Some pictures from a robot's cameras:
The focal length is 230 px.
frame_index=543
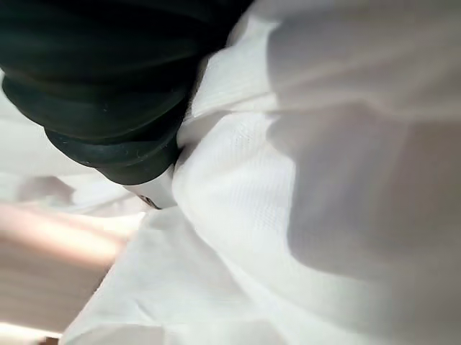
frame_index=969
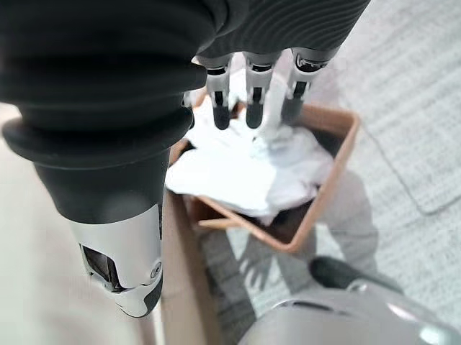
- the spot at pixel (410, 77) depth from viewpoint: 0.610 m.
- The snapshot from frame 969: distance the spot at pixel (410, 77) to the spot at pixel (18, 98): 0.837 m.
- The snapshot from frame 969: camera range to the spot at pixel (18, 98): 0.047 m.
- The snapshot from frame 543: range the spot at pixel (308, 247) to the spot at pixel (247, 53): 0.068 m.
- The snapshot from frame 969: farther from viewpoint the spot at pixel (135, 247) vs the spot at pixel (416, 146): The spot at pixel (416, 146).
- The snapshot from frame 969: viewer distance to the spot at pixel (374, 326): 0.216 m.
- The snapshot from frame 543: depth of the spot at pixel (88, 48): 0.060 m.
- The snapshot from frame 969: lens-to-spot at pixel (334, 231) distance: 0.581 m.
